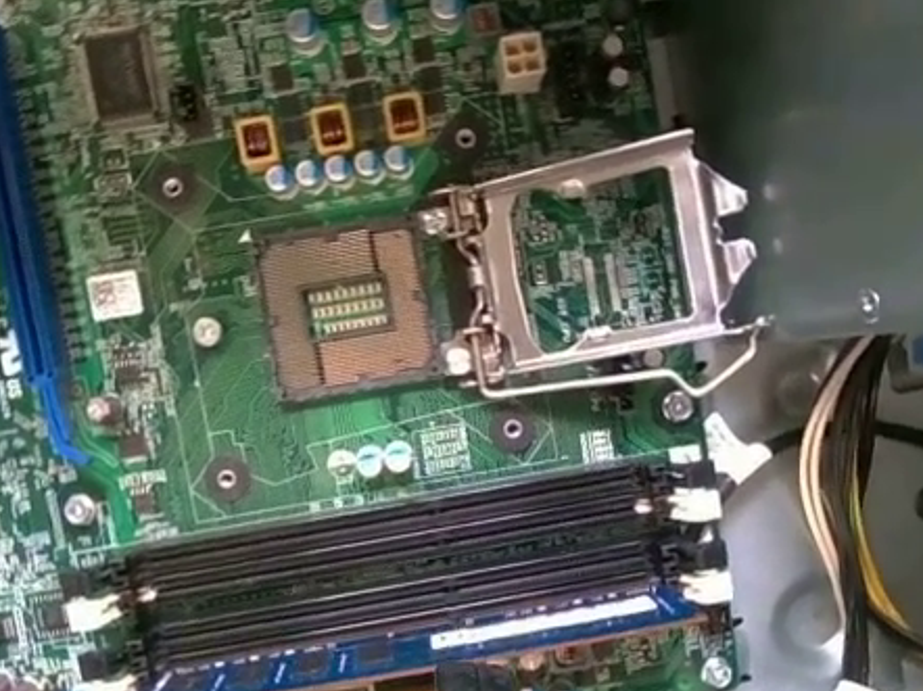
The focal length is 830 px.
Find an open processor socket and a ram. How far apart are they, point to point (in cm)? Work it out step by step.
Open processor socket: at (347, 314), depth ≈ 21.0 cm
Ram: at (416, 648), depth ≈ 19.4 cm
Gap in the image plane ≈ 8.3 cm
Depth gap = 21.0 - 19.4 = 1.6 cm
Total distance = √(gap in the image plane² + depth gap²) = √(8.3² + 1.6²) = 8.5 cm
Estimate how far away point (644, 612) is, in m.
0.192
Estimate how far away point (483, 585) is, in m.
0.212
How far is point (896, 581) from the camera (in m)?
0.230
